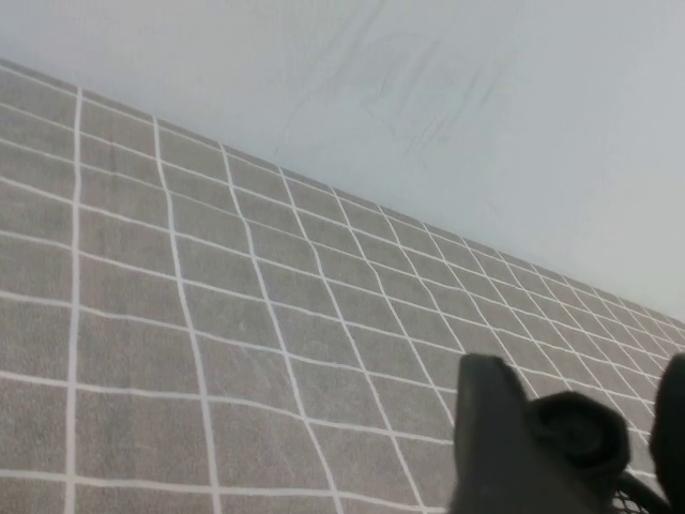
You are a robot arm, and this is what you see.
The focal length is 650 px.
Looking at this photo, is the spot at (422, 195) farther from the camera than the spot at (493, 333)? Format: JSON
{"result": true}

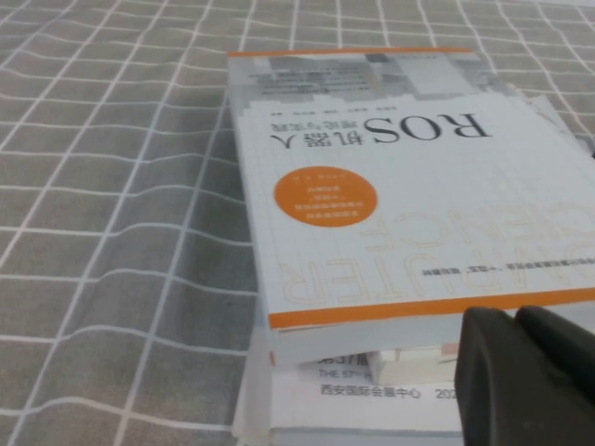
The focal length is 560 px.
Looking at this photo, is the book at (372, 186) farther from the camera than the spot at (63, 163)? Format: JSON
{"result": false}

